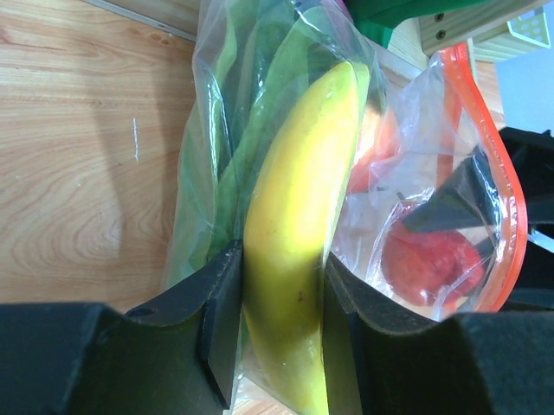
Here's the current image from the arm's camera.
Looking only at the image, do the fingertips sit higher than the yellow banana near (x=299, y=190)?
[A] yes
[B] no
[B] no
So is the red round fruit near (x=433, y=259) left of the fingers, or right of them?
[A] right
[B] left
[A] right
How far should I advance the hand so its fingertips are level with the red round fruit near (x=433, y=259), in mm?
23 millimeters
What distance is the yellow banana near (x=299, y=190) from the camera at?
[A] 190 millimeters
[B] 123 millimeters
[B] 123 millimeters
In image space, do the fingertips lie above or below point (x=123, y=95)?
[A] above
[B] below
[B] below
